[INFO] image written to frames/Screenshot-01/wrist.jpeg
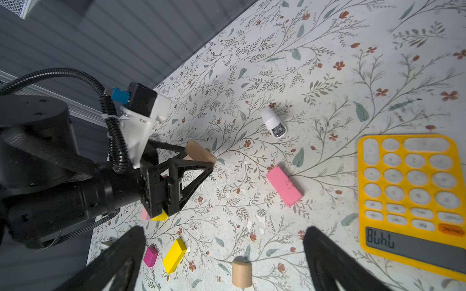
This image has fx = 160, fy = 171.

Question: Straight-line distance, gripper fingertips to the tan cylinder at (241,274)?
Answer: 9.1 inches

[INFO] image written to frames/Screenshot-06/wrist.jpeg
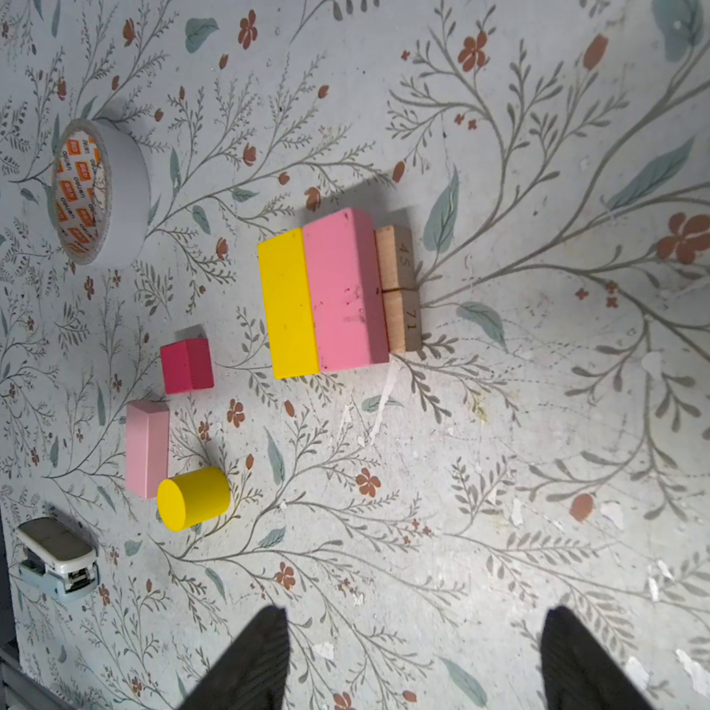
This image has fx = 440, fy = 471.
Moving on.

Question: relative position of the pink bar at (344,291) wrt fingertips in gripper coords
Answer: Left: 1.1 inches, then up: 1.4 inches, then forward: 4.5 inches

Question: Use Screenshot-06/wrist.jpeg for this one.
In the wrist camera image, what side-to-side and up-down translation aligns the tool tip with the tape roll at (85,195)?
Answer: Left: 9.9 inches, then up: 2.2 inches

